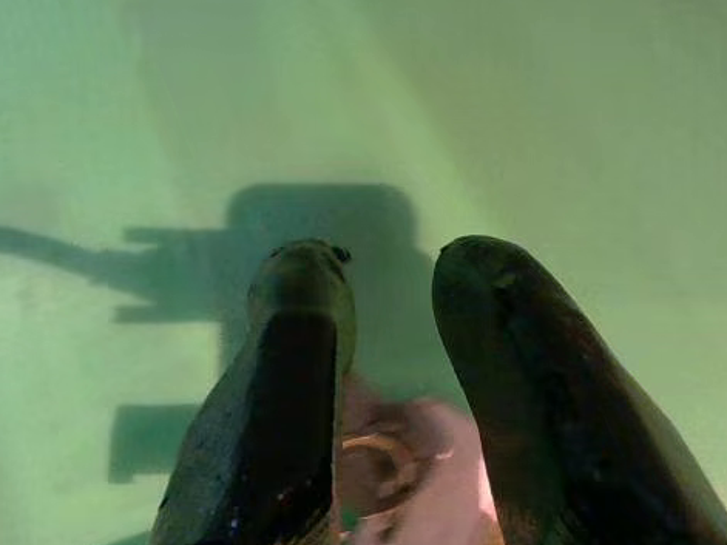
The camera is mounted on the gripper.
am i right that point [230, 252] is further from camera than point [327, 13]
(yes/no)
No.
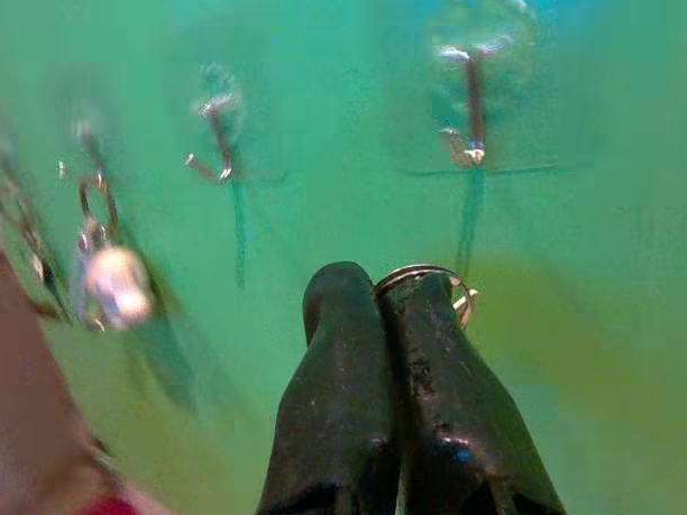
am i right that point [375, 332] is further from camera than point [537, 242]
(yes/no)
No.
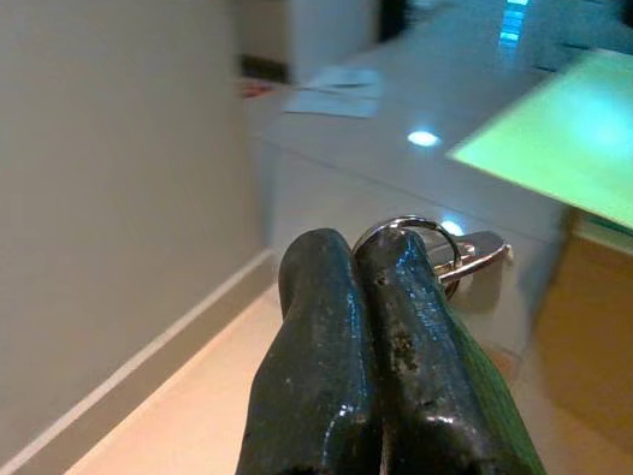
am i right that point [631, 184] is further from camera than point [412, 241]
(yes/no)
Yes.
